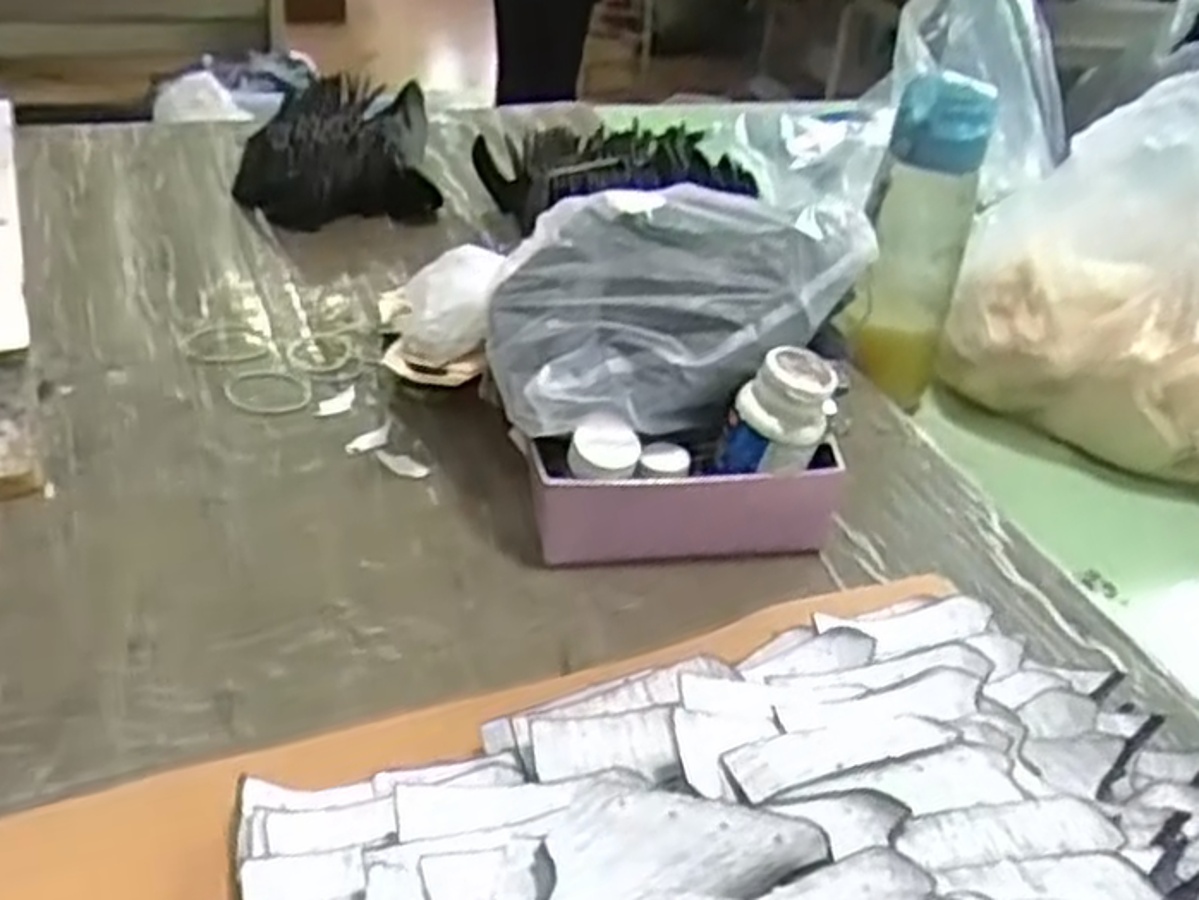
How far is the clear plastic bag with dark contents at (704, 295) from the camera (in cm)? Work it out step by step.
Edges: (492, 295), (854, 285)
Actual span: about 20.4 cm
Span in pixels = sqrt((854 - 492)^2 + (295 - 285)^2) = 362 px
Focal length: about 1210 px
Depth = focal length * actual span / span in pixels = 1210 * 20.4 / 362 = 68.2 cm
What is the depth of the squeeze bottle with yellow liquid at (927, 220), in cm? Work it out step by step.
Edges: (957, 72), (874, 384)
Actual span: about 22.7 cm
Span in pixels = sqrt((957 - 874)^2 + (384 - 72)^2) = 323 px
Depth = focal length * actual span / span in pixels = 1210 * 22.7 / 323 = 85.0 cm
